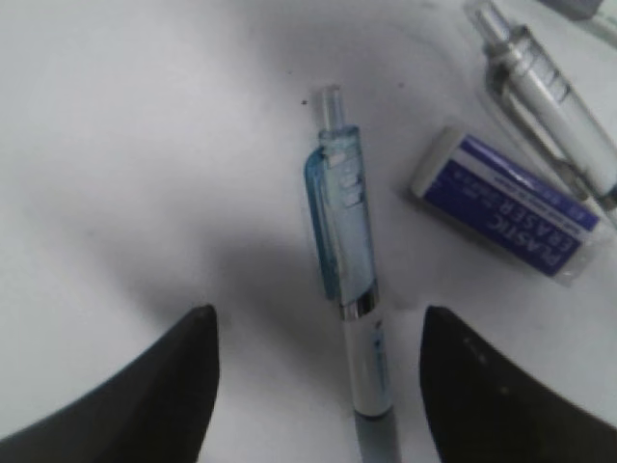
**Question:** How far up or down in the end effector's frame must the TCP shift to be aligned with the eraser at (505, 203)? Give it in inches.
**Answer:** The gripper should go 1.2 in up.

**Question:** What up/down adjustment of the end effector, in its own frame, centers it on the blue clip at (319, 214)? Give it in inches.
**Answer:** Move the gripper 1.1 in up.

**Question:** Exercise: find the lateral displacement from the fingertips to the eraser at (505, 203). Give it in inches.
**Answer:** Roughly 1.9 in right.

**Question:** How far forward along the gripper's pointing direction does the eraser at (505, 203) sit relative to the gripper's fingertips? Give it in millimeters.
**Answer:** 16 mm more.

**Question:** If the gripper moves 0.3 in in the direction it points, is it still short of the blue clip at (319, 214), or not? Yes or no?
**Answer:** yes

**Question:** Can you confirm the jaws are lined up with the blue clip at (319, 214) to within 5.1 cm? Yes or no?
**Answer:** yes

